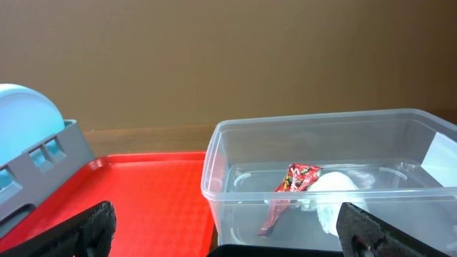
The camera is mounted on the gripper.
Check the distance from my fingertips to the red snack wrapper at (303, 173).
Approximately 27.4 cm.

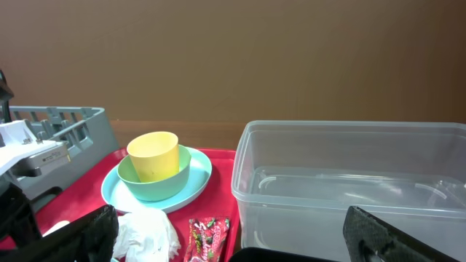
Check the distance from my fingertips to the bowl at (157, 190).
Approximately 27.3 cm.

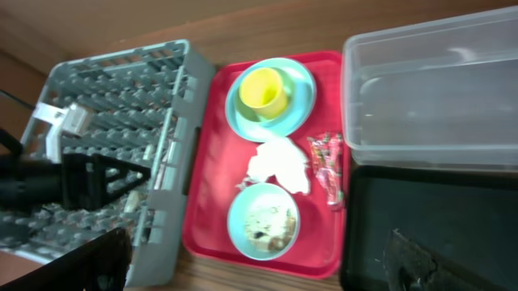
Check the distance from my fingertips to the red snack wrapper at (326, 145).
Approximately 38.5 cm.

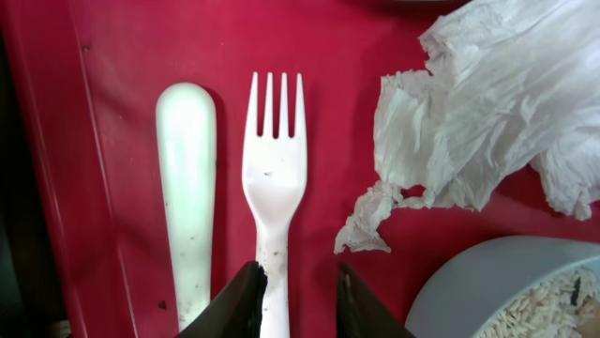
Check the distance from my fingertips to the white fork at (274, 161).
Approximately 4.6 cm.

